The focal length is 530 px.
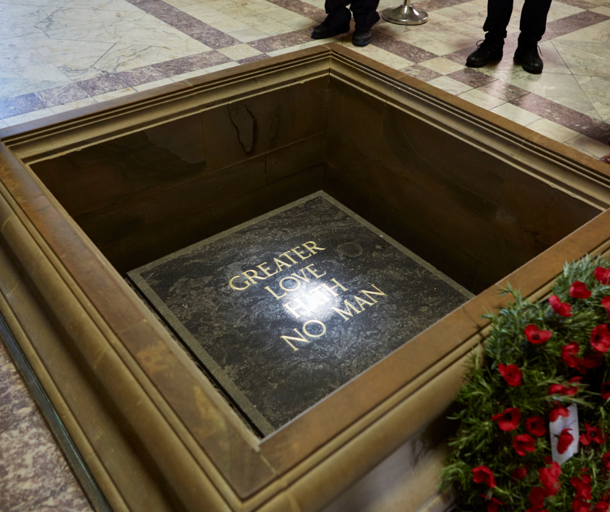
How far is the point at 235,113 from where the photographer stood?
2.56m

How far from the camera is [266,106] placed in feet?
8.75

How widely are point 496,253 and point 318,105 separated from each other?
3.97 feet

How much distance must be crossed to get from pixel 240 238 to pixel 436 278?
1049 millimetres

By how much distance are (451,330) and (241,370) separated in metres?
1.13

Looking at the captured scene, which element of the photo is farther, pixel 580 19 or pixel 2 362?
pixel 580 19

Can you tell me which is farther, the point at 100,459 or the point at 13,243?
the point at 13,243

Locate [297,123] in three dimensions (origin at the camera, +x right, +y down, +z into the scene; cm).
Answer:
(-4, -71, 285)

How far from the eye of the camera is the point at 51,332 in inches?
58.6

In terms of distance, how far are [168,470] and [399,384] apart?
1.69 feet

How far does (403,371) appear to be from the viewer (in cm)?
122

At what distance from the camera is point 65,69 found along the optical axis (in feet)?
12.6

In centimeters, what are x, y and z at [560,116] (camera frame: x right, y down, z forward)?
(169, -92, 353)

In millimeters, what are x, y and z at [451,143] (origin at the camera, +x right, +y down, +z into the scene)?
(645, -491, 2342)

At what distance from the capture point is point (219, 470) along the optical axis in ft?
3.30

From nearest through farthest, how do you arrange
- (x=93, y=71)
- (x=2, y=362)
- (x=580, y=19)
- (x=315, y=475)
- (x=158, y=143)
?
1. (x=315, y=475)
2. (x=2, y=362)
3. (x=158, y=143)
4. (x=93, y=71)
5. (x=580, y=19)

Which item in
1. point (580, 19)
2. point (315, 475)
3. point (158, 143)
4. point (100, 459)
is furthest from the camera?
point (580, 19)

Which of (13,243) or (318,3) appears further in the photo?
(318,3)

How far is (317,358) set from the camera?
7.45 feet

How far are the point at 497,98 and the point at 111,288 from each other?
126 inches

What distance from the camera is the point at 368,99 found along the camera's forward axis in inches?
104

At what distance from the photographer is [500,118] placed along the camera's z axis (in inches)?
88.5

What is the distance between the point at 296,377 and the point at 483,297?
100cm
